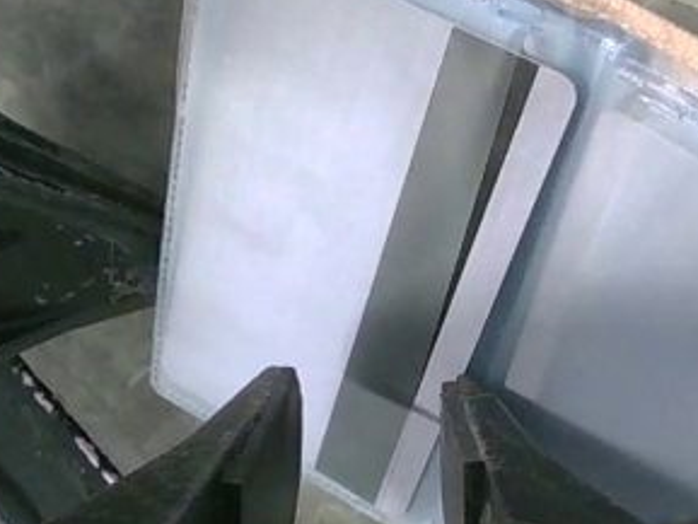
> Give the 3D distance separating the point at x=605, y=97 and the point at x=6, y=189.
around 10.1 cm
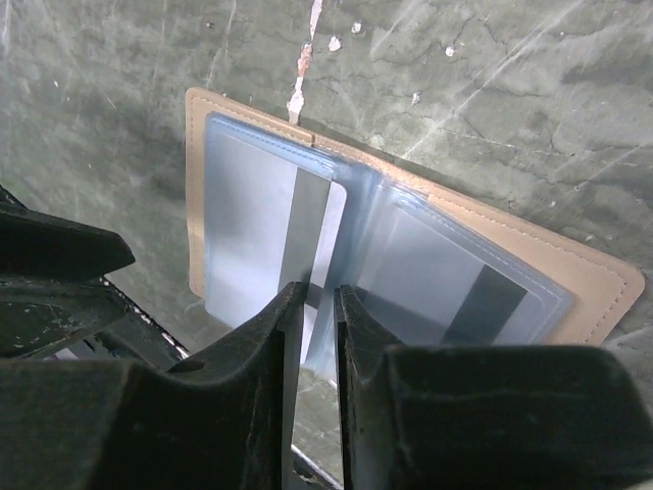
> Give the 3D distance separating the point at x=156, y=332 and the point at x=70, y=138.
around 12.6 cm
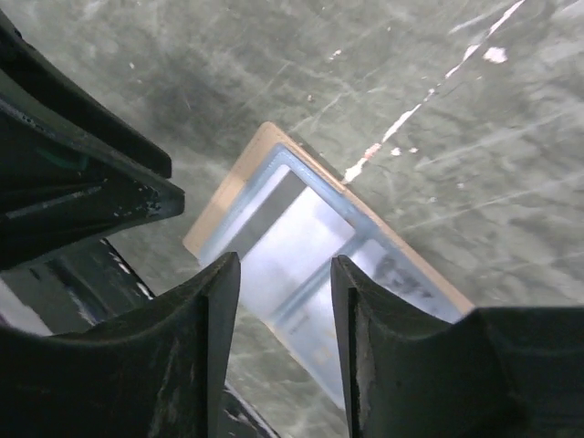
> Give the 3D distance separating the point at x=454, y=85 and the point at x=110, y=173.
around 15.7 cm
